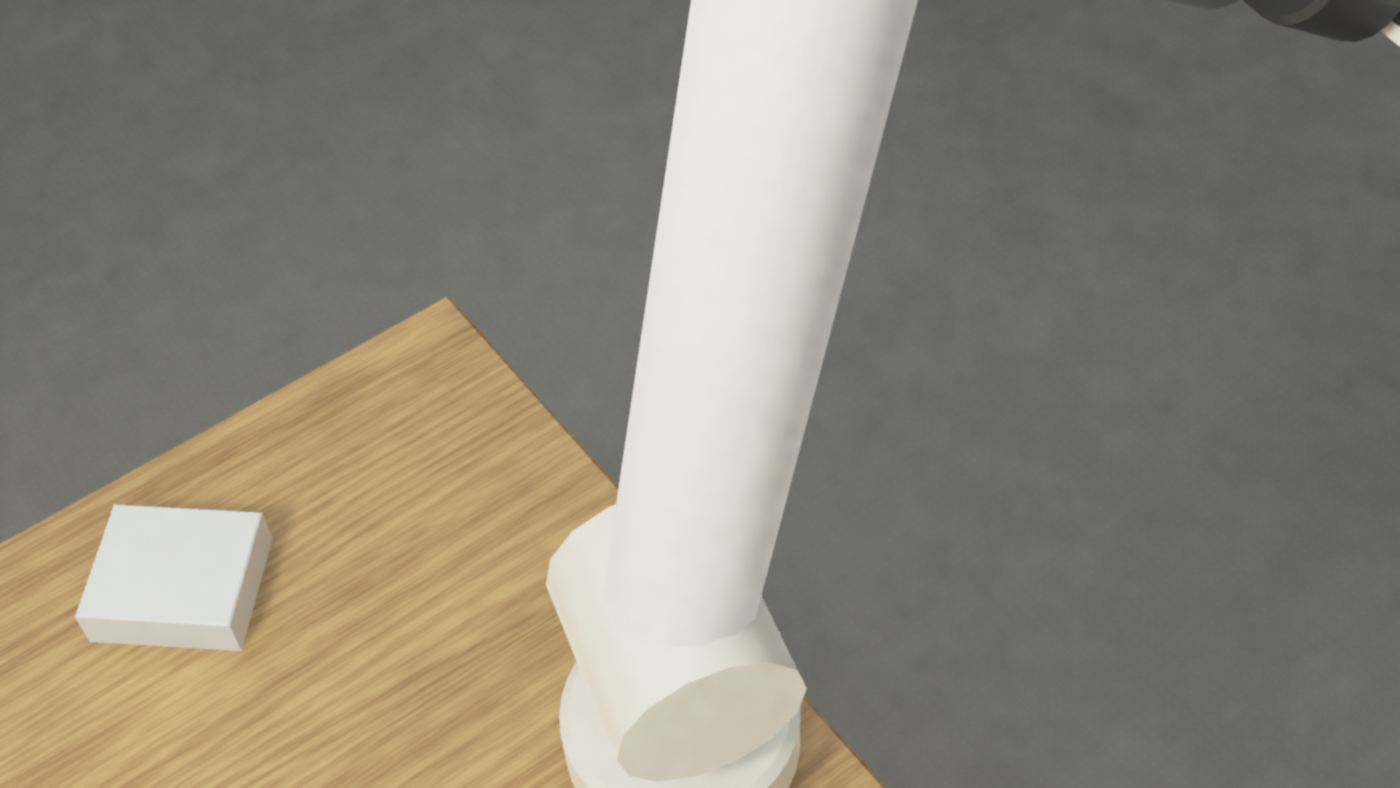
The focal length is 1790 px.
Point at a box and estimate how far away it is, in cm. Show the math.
Pixel: (175, 577)
Edges: (90, 572), (259, 582)
Span in pixels = sqrt((259 - 90)**2 + (582 - 572)**2) = 169 px
Actual span ~ 7.6 cm
Depth = focal length * actual span / span in pixels = 1790 * 7.6 / 169 = 80.5 cm
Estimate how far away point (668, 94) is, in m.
2.044
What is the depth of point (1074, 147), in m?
1.969
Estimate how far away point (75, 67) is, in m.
2.107
